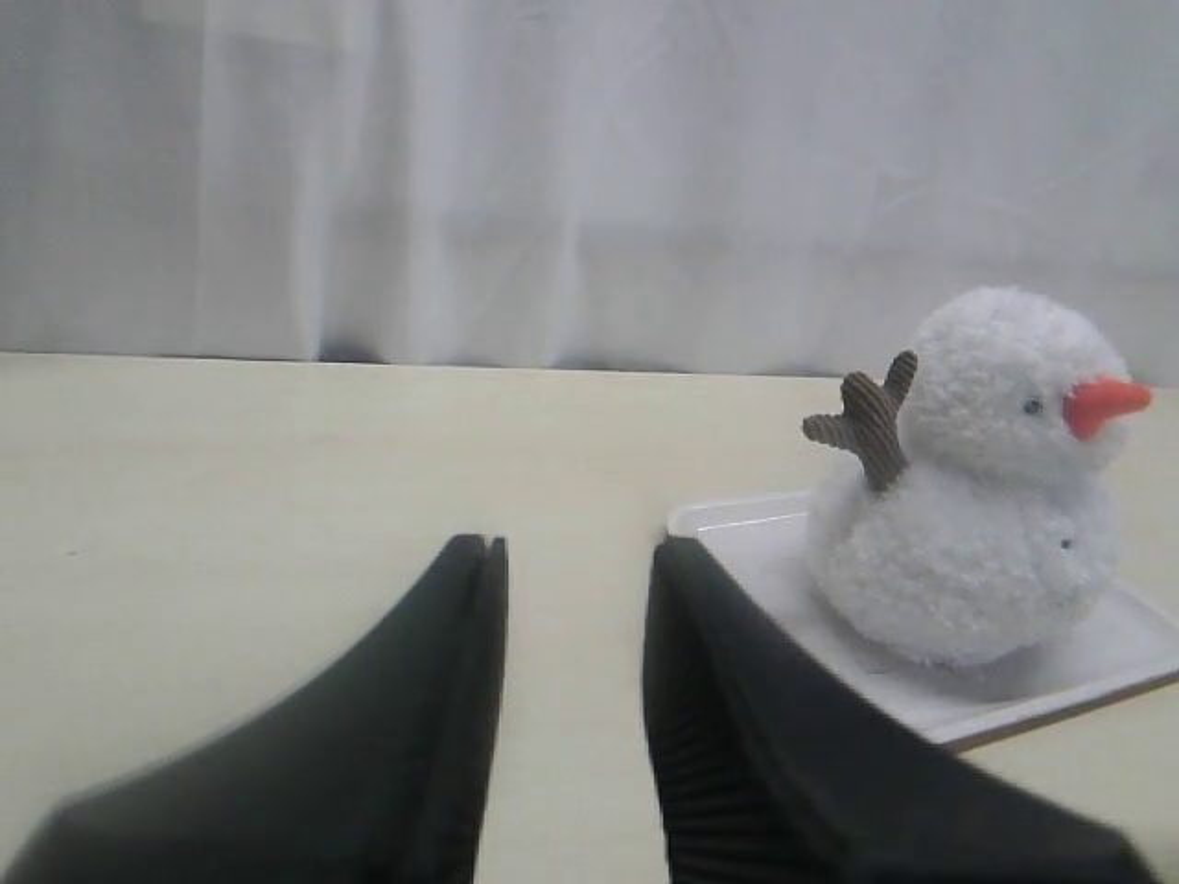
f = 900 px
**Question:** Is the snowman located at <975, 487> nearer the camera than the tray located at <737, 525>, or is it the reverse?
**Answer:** The snowman.

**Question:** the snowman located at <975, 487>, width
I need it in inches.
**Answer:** 6.7 inches.

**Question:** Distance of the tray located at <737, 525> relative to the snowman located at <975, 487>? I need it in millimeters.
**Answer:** 178 millimeters.

